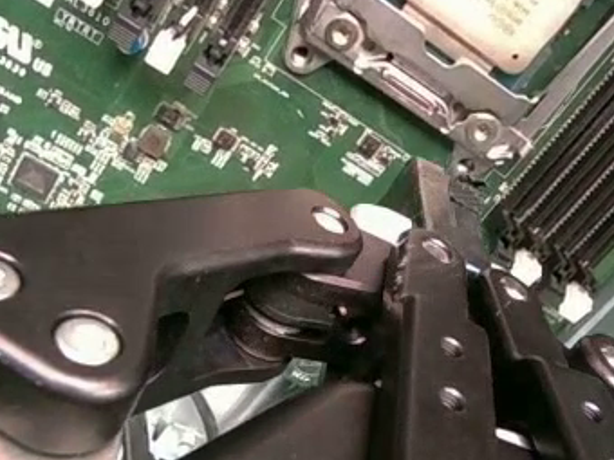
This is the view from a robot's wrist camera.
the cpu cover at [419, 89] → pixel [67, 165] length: 4.0 inches
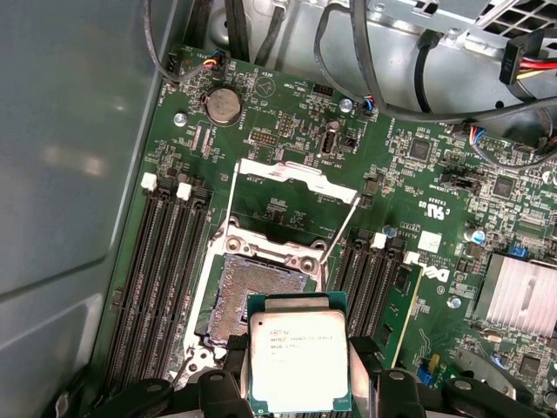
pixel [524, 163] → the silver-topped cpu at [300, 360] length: 7.3 inches
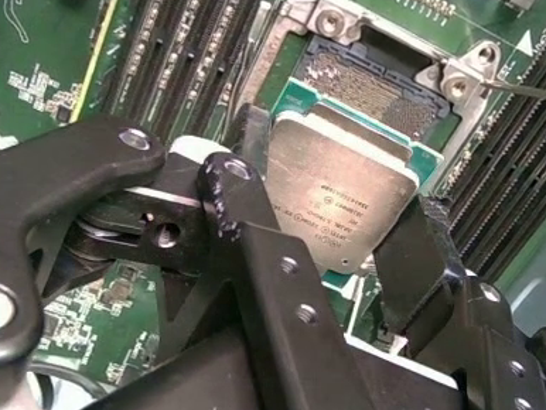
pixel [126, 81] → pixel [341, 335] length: 5.1 inches
